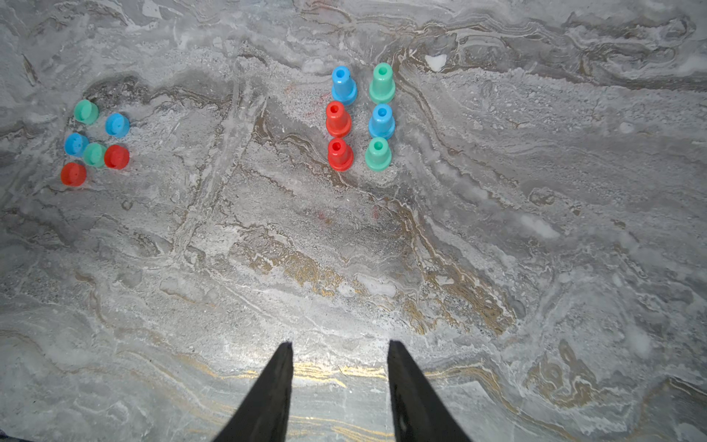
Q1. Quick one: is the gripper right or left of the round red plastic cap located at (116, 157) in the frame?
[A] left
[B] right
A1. B

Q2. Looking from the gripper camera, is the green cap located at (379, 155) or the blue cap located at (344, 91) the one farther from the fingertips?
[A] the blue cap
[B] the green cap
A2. A

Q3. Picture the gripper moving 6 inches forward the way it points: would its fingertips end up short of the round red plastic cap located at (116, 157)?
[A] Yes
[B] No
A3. A

